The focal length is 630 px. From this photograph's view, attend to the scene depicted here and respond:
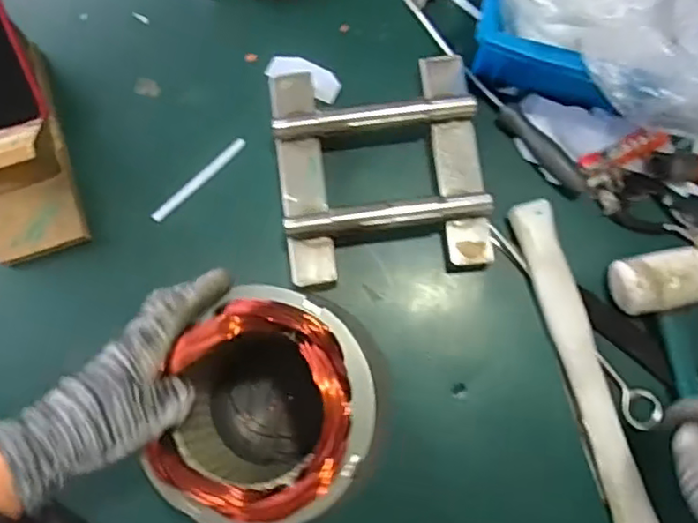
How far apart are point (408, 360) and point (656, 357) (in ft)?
0.691

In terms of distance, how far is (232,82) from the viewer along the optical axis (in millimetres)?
605

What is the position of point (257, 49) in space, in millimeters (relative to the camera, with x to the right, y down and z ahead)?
(-89, -204, 612)

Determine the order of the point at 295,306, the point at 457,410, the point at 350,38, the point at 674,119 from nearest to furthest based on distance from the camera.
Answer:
the point at 295,306, the point at 674,119, the point at 457,410, the point at 350,38

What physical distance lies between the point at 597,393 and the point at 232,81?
0.432 meters

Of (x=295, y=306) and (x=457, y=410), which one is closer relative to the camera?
(x=295, y=306)

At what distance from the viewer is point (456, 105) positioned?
0.550 metres

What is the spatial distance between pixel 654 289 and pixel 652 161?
0.414ft

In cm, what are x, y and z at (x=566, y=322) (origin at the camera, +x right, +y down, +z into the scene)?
(18.5, 5.2, 53.9)

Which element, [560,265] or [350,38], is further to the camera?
[350,38]

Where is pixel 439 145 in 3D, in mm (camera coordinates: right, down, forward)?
(81, -104, 566)

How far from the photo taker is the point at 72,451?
1.113 ft

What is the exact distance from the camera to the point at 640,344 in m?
0.547

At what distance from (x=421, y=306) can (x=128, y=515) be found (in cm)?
30.9

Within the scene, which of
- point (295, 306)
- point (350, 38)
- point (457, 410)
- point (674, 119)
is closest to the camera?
point (295, 306)

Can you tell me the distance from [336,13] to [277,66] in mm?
82

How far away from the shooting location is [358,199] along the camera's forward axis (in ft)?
1.946

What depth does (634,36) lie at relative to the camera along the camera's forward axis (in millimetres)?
505

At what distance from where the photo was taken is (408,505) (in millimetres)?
542

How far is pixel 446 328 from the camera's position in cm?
56.0

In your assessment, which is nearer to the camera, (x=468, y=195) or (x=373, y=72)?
(x=468, y=195)

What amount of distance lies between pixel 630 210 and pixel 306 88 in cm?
31.2

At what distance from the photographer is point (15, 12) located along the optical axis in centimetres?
61.5
